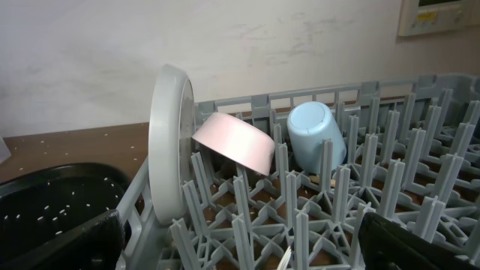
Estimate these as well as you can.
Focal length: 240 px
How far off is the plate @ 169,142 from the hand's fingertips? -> 6.2 inches.
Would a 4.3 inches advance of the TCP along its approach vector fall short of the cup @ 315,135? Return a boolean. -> True
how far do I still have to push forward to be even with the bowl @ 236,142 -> 7.4 inches.
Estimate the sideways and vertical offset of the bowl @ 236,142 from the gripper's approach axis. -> Left: 0.1 inches, down: 2.3 inches.
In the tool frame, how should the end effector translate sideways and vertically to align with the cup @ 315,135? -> Right: 3.7 inches, down: 2.1 inches.
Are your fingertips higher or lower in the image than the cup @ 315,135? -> Lower.
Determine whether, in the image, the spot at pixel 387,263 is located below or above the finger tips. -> Below.
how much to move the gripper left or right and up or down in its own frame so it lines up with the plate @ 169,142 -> Left: 2.6 inches, down: 1.3 inches.
